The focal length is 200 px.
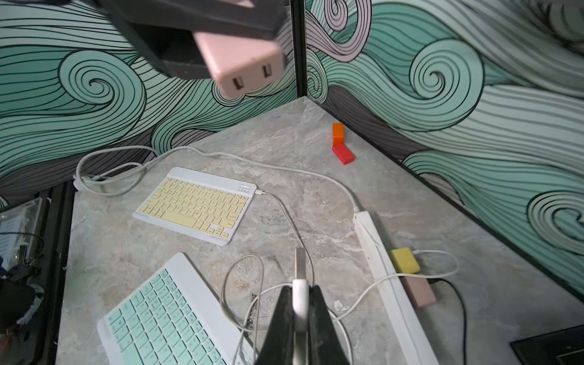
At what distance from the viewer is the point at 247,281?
0.365 metres

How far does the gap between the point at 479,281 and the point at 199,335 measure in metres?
0.462

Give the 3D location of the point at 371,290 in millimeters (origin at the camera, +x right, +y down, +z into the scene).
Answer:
(124, 172, 343)

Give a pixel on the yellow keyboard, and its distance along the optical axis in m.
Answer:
(196, 205), 0.474 m

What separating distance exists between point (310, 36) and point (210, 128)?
0.427 meters

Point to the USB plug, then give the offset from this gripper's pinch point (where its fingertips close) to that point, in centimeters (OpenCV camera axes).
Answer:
[299, 262], offset (0.1, -1.2, 0.9)

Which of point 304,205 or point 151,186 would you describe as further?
point 151,186

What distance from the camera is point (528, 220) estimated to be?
36.0 cm

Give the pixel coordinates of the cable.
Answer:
(284, 211)

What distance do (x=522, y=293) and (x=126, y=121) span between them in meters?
0.911

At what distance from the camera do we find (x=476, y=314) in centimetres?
31.4

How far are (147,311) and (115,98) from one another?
18.84 inches

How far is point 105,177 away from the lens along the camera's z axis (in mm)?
557

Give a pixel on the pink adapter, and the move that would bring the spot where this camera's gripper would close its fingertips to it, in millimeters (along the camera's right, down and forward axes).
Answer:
(243, 63), offset (-30, -110, 16)

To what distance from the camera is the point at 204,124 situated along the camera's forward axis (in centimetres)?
67.3

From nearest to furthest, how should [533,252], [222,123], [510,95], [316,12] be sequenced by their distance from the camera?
[510,95], [533,252], [316,12], [222,123]

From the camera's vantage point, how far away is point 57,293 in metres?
0.372

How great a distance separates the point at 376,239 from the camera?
355 millimetres

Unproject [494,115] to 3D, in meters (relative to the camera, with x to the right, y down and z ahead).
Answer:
(0.332, -0.103, 0.345)

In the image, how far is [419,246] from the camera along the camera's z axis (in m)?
0.384

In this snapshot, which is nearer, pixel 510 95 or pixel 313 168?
pixel 510 95

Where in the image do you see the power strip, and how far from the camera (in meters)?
(376, 249), 0.343 meters
